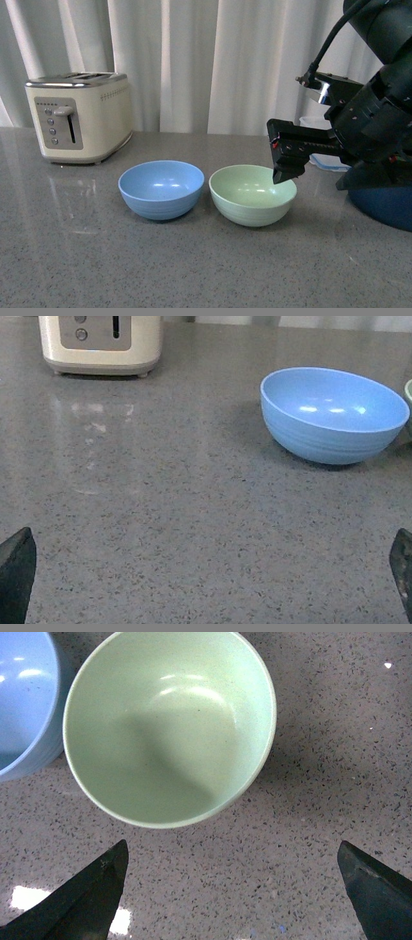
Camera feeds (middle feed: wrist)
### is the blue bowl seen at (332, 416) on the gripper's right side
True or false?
True

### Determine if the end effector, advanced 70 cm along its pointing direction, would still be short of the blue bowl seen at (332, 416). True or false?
False

